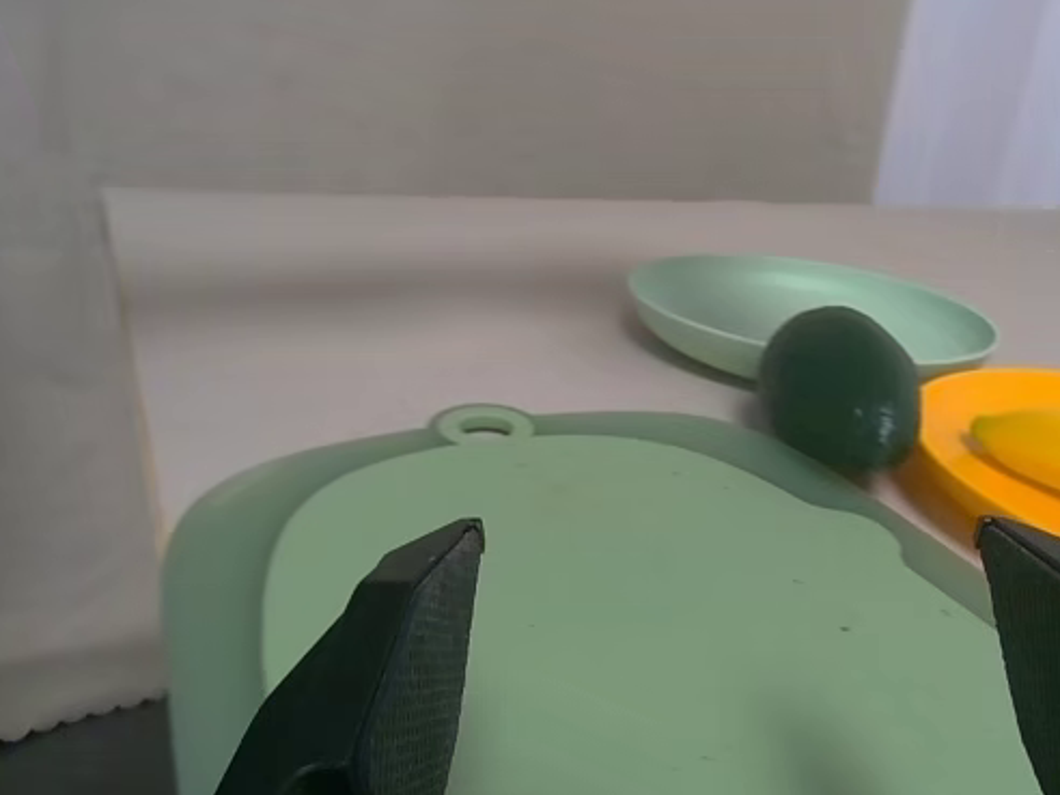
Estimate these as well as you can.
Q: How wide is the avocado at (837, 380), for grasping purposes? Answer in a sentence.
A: The avocado at (837, 380) is roughly 6.4 cm across.
